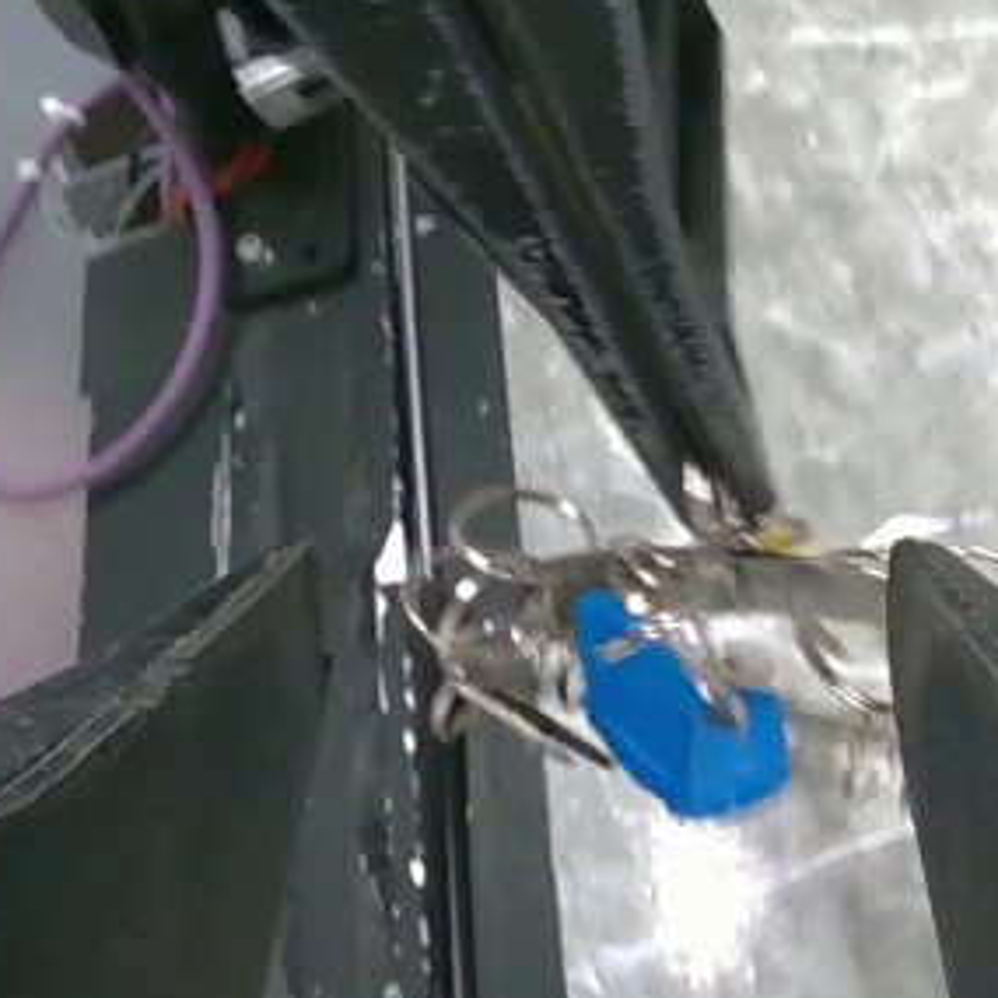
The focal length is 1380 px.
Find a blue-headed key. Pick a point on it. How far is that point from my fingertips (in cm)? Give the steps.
Where the fingertips would meet: at (599, 570), depth ≈ 14.9 cm
Blue-headed key: at (670, 730), depth ≈ 17.4 cm
Forward = object depth - fingertip depth = 17.4 - 14.9 = 2.5 cm
Right of the fingertips ≈ 0.8 cm
Down from the fingertips ≈ 2.3 cm
Straight-line distance = sqrt(forward^2 + right^2 + down^2) = sqrt(2.5^2 + 0.8^2 + 2.3^2) = 3.5 cm
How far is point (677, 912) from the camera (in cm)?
36.4
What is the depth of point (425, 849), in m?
0.392
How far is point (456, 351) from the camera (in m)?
0.475
